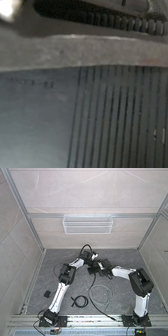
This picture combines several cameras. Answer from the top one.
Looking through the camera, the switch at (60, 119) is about 8.2 centimetres away.
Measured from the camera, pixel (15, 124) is 8.6 centimetres away.
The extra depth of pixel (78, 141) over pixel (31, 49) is 2.4 centimetres.
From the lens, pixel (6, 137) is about 8.7 centimetres away.
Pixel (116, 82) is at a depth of 7.7 centimetres.
